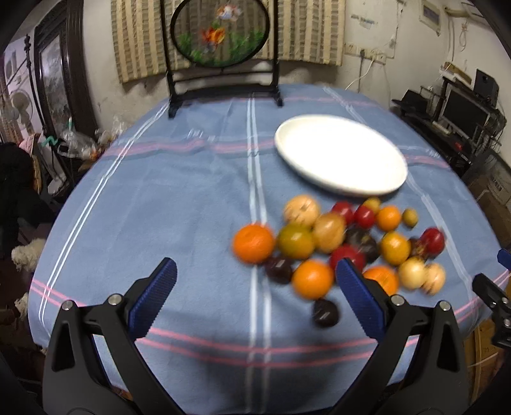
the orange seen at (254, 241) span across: 4.3 centimetres
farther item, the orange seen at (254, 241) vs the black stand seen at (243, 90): the black stand
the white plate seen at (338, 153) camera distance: 34.7 centimetres
